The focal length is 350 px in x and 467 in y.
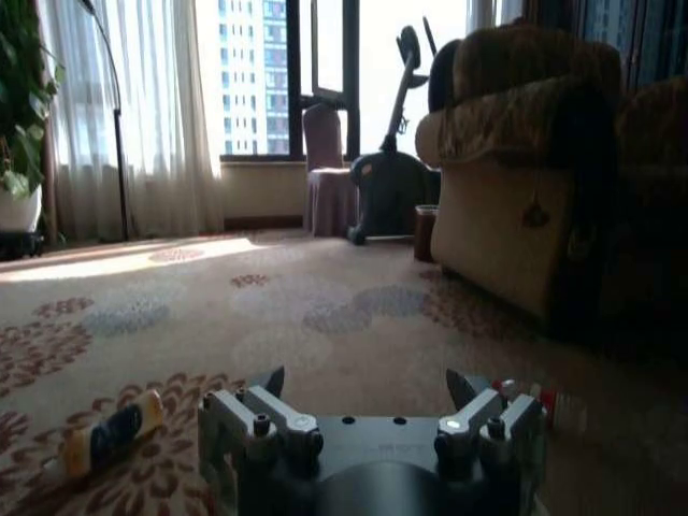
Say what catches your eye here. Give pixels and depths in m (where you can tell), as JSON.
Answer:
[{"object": "red label", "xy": [544, 400]}, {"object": "yellow-black packet", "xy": [108, 435], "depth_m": 0.707}]

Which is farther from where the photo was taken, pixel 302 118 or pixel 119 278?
pixel 302 118

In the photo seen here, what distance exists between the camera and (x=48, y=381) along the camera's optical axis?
986 millimetres

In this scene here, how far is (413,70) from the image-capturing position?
2.75 m

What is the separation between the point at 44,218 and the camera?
265.2 centimetres

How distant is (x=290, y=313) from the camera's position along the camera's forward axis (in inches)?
56.43

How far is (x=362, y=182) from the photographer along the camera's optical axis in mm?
2702

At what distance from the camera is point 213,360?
3.568ft

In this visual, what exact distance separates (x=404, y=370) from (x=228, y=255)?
1.67 m

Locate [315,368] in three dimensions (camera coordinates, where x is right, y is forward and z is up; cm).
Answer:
(-9.7, 105.1, -24.3)

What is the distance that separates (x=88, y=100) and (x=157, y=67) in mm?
566

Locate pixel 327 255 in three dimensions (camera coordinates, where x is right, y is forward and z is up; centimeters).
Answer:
(-13.6, 234.3, 2.7)

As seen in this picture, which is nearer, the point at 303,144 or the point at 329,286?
the point at 329,286

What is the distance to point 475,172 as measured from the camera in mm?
1568

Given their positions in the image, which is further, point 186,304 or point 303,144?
point 303,144

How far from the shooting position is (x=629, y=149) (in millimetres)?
1522

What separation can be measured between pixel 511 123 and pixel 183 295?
147.9cm

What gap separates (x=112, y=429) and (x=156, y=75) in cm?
284.3
